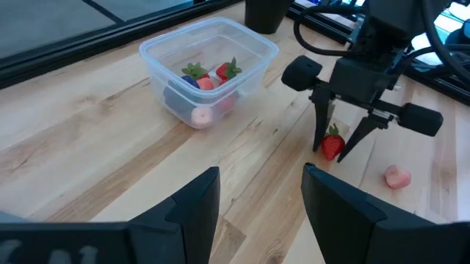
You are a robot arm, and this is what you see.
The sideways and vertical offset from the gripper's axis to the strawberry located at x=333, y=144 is 0.122 m to the right and 0.068 m down.
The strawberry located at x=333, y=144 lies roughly 0.249 m from the fingertips.
